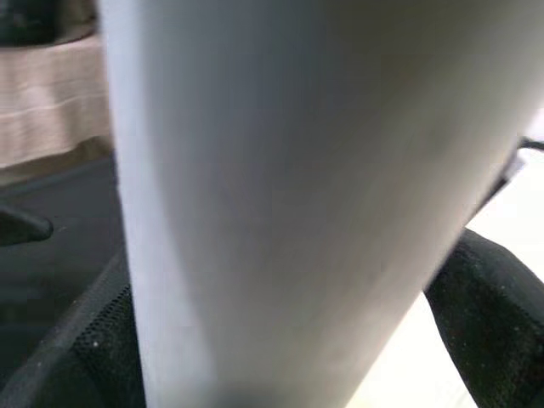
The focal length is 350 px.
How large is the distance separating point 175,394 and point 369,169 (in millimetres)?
54

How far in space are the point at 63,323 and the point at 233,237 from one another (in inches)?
1.33

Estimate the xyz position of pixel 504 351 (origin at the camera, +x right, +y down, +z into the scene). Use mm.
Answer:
(42, 27, 62)

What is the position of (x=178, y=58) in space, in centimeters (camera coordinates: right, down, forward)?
(-1.3, -2.0, 4.8)

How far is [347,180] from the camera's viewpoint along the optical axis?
0.166ft

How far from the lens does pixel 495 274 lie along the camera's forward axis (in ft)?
0.213

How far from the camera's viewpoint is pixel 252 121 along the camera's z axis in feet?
0.158

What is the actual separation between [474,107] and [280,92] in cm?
2.8

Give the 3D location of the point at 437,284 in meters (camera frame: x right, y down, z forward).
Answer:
(0.037, 0.019, 0.077)

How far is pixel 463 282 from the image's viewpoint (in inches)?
2.73

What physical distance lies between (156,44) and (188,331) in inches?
1.86

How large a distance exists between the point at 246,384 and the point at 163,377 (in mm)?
16

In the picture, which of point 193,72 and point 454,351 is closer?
point 193,72

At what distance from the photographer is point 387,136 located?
0.158 feet

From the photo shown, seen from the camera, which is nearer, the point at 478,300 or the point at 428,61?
the point at 428,61

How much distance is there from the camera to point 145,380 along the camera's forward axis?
2.57 inches

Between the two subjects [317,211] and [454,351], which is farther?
[454,351]

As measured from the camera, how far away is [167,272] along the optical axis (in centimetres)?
6.1

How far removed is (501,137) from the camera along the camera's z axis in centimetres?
5.5

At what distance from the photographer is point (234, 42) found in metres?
0.045

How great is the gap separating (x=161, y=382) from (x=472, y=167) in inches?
2.64
